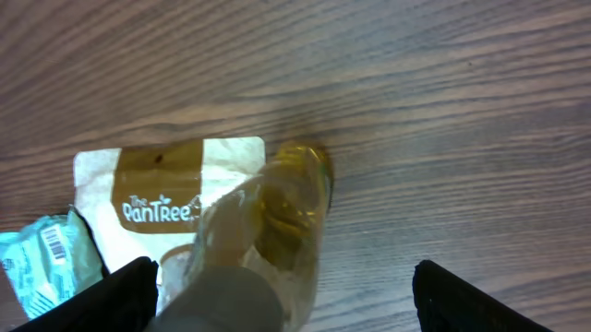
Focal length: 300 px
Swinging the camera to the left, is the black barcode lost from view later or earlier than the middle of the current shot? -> later
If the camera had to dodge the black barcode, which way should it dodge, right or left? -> right
